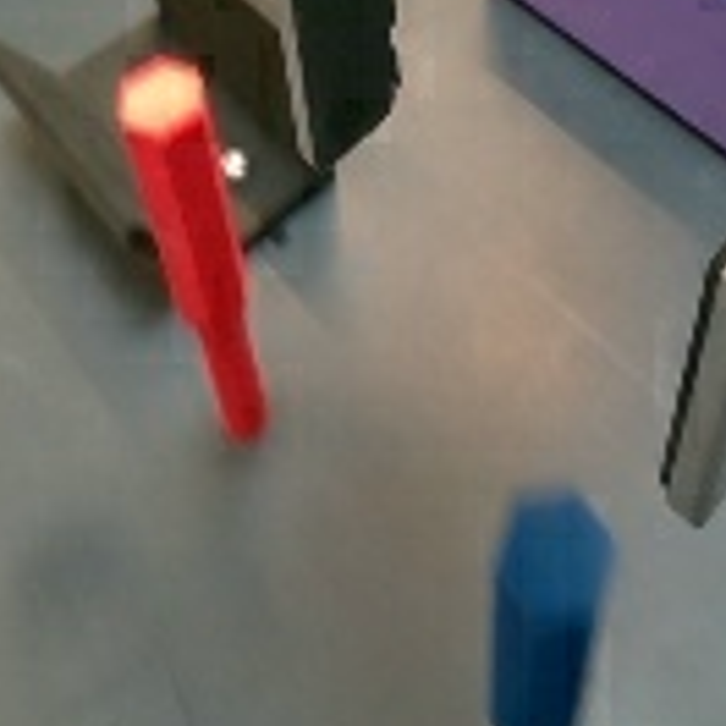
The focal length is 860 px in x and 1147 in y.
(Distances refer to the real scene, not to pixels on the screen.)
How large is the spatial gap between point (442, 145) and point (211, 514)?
15.5 centimetres

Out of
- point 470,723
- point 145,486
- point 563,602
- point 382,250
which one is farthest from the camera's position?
point 382,250

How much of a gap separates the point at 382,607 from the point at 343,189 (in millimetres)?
144

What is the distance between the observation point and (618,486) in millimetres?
273

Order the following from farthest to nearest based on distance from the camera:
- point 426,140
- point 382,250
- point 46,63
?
point 46,63 > point 426,140 > point 382,250

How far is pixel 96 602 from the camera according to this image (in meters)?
0.274

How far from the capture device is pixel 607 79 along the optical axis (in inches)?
14.75

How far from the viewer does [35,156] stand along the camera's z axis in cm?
38.3

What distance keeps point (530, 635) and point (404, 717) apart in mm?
104

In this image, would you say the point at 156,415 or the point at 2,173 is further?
the point at 2,173

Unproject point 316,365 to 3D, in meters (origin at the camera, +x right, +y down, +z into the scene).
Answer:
(-0.016, 0.001, 0.311)

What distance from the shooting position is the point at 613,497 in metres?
0.271

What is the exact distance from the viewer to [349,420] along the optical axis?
0.298 meters

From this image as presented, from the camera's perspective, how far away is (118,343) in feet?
1.071

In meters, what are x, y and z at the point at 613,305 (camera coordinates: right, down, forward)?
(0.093, -0.016, 0.312)

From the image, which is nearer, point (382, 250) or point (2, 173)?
point (382, 250)

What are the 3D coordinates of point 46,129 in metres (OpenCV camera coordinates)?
(-0.114, -0.063, 0.332)

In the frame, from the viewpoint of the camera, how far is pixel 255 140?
1.200 feet

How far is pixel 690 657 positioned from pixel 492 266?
0.135 metres

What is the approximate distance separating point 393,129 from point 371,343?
0.297 feet

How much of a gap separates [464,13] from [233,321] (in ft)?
0.663

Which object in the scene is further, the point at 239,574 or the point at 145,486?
the point at 145,486

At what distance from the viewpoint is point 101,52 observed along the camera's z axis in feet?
1.325
